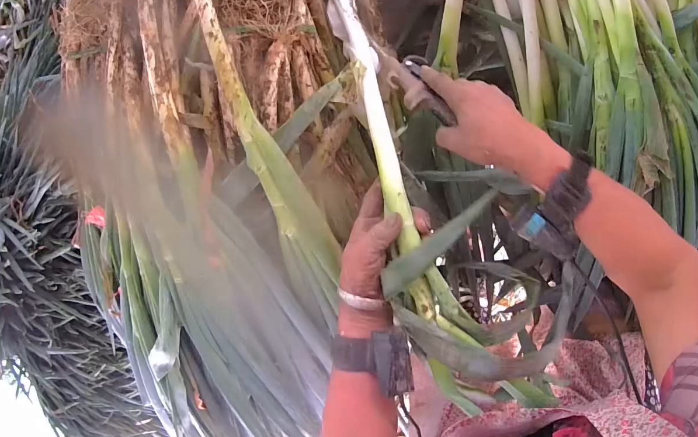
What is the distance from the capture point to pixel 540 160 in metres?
0.28

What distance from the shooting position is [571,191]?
26.9 centimetres

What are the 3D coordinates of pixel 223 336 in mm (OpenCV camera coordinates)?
(-155, 147, 411)

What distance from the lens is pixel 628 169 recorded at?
0.33 metres

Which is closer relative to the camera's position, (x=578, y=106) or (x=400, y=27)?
(x=578, y=106)

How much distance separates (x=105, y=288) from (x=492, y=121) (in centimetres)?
67.3

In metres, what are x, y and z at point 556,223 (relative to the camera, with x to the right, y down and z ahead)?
(0.193, 0.009, 0.298)

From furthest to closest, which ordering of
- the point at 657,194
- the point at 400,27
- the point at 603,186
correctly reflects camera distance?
the point at 400,27
the point at 657,194
the point at 603,186

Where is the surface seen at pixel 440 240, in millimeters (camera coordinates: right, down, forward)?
(85, 21, 328)

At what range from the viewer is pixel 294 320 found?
0.45 meters

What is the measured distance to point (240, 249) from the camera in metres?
0.41

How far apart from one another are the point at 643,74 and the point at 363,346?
43.7cm

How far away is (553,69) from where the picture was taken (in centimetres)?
44.7

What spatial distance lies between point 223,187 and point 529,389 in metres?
0.39

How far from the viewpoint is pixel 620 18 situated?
0.29 metres

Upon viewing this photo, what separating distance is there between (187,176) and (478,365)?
1.190 ft

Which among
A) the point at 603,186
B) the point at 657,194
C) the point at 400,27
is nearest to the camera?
the point at 603,186

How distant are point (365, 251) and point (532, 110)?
325 mm

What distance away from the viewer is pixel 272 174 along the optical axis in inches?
14.99

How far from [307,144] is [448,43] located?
256 mm

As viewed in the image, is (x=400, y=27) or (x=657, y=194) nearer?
(x=657, y=194)

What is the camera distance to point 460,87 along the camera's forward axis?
0.33 metres
